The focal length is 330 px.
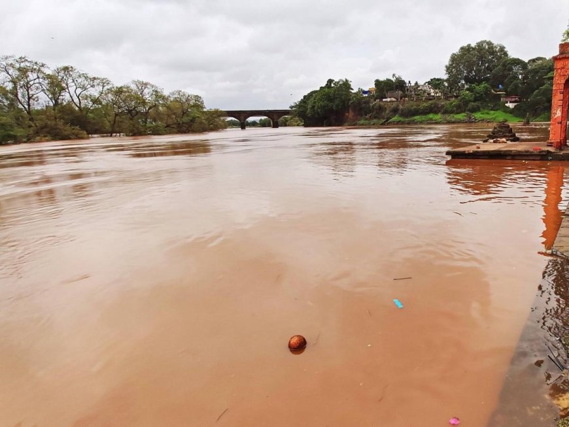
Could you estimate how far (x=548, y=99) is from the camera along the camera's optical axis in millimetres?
50188

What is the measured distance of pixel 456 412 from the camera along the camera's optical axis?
195 centimetres

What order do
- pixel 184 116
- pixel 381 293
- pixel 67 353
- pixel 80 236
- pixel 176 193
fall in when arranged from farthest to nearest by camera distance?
pixel 184 116
pixel 176 193
pixel 80 236
pixel 381 293
pixel 67 353

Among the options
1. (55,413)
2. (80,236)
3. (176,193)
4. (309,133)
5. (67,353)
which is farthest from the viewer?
(309,133)

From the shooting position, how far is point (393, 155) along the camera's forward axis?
15.1 metres

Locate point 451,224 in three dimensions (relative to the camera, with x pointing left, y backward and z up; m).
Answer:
(-2.56, -5.12, -0.17)

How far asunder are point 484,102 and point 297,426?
238ft

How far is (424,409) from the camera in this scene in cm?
198

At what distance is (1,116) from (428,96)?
245 ft

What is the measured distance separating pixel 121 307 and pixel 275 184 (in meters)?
6.27

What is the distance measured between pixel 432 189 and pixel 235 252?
17.6 ft

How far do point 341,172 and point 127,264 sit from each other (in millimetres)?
7851

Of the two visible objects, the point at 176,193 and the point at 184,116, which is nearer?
the point at 176,193

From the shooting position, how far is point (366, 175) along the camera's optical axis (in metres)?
9.97

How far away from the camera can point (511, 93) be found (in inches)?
2506

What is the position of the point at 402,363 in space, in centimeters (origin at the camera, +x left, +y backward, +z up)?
(-83, -233, -105)

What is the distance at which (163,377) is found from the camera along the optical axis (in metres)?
2.31

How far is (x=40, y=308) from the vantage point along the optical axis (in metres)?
3.24

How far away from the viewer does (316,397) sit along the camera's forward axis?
6.88 ft

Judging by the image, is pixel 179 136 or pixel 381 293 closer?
pixel 381 293

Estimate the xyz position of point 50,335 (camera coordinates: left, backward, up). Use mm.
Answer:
(1976, -2812, -1031)

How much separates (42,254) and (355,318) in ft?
14.3
